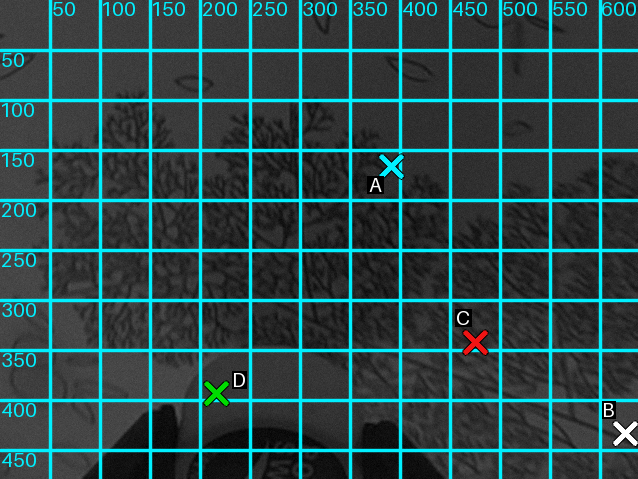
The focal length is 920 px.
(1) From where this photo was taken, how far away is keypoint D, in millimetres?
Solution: About 137mm
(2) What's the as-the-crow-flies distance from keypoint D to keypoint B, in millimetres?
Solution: About 82mm
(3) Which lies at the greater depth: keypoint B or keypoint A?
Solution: Keypoint B
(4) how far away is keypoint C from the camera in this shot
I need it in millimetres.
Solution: About 164mm
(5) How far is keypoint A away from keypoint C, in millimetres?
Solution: About 37mm
